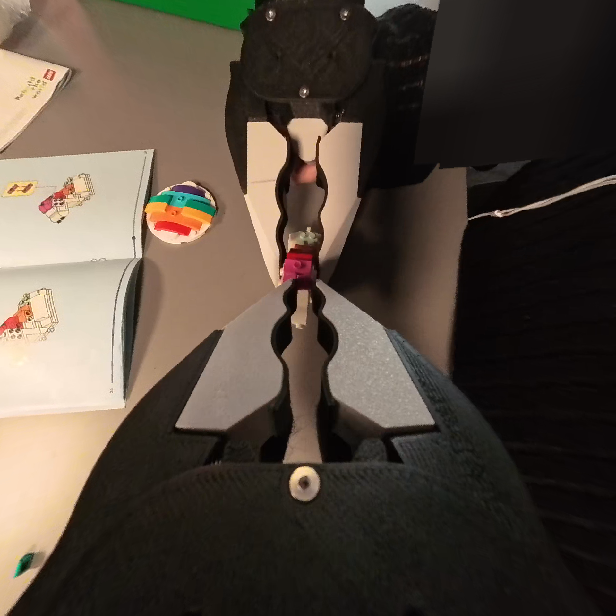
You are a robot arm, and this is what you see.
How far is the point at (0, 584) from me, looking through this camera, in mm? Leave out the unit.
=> 166
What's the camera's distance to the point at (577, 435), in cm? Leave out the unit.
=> 11.3
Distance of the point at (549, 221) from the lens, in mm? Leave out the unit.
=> 157
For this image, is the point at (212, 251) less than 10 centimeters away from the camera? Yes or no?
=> No
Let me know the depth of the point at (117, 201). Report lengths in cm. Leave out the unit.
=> 24.2
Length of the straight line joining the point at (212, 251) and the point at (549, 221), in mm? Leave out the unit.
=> 245
